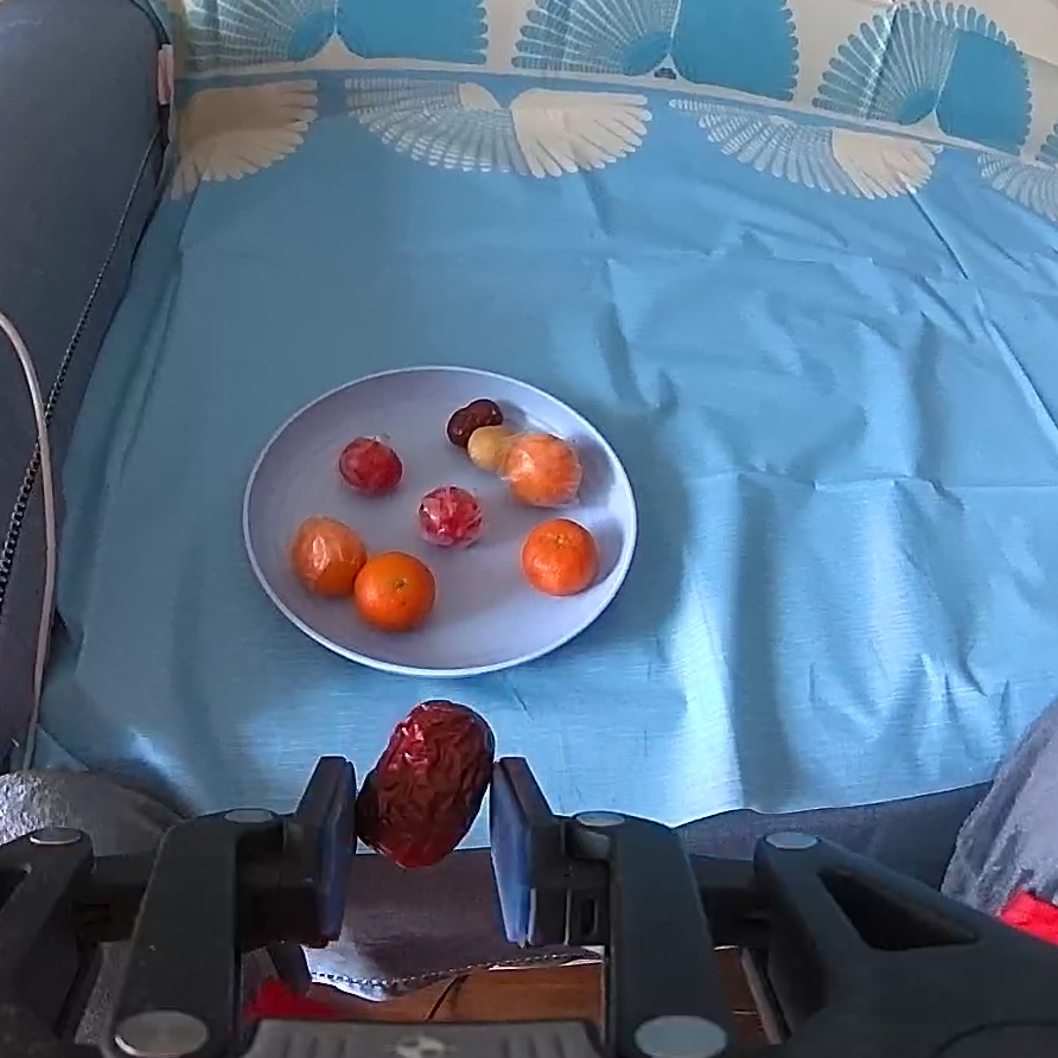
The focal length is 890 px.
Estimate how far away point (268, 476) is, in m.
0.454
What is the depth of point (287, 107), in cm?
70.1
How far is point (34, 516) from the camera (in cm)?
41.7
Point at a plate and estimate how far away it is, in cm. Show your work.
Position in the image: (489, 620)
Opposite edges: (243, 521), (636, 521)
Size in the image = 636 − 243 = 393 px
Actual size ≈ 19.9 cm
Depth = focal length × actual size ÷ size in the image = 890 × 19.9 ÷ 393 = 45.1 cm
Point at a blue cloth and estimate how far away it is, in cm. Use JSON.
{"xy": [911, 422], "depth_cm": 50.7}
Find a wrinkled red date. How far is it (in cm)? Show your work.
Position in the image: (424, 791)
Opposite edges: (383, 756), (477, 812)
Size in the image = √((477 − 383)² + (812 − 756)²) = 109 px
Actual size ≈ 1.8 cm
Depth = focal length × actual size ÷ size in the image = 890 × 1.8 ÷ 109 = 14.7 cm
